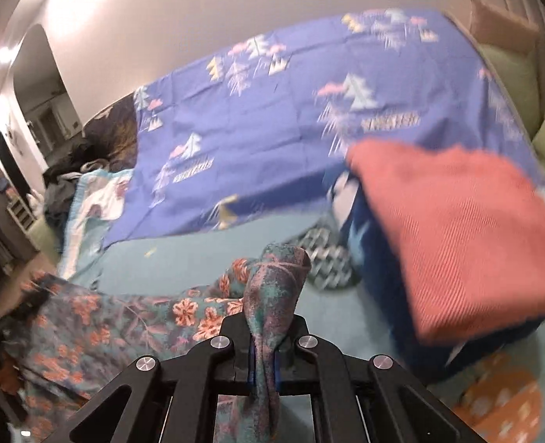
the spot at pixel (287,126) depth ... 62.7 cm
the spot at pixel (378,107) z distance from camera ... 57.2 cm
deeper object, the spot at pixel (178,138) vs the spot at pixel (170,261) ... the spot at pixel (178,138)
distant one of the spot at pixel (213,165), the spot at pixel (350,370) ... the spot at pixel (213,165)
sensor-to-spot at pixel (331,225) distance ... 35.5 cm
